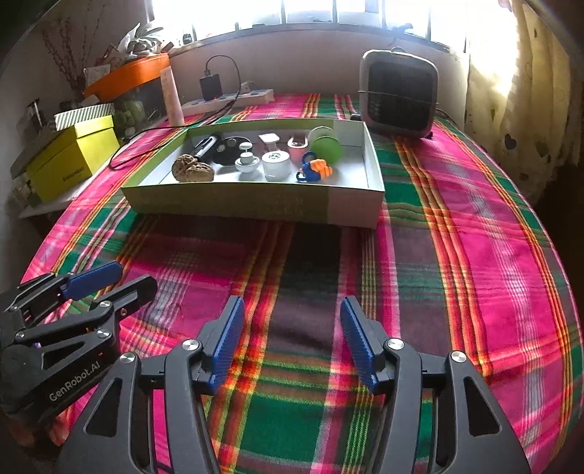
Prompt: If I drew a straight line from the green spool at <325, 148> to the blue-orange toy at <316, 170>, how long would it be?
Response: approx. 3.5 centimetres

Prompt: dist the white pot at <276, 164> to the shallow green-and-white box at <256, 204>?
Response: approx. 6.0 centimetres

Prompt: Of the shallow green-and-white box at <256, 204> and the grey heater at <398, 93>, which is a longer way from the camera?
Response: the grey heater

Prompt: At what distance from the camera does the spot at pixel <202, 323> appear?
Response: approx. 12.3 centimetres

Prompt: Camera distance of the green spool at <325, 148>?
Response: approx. 20.7 centimetres

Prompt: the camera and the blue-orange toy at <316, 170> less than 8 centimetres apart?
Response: no

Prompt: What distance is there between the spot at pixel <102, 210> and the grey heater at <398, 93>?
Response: approx. 43.6 centimetres

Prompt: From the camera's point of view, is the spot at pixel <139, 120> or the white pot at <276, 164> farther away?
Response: the spot at pixel <139, 120>

